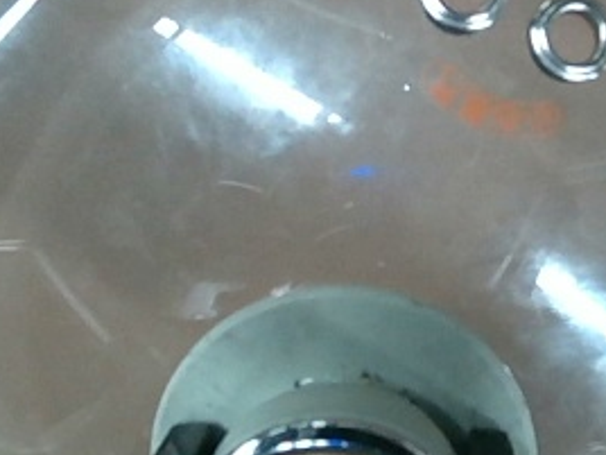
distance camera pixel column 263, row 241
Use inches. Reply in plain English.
It's 9.6 inches away.

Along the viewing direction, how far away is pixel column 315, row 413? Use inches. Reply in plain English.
I'd estimate 5.3 inches.

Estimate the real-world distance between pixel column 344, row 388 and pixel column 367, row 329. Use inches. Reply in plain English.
It comes to 0.4 inches.

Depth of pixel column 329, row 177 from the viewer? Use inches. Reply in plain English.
The depth is 9.3 inches.

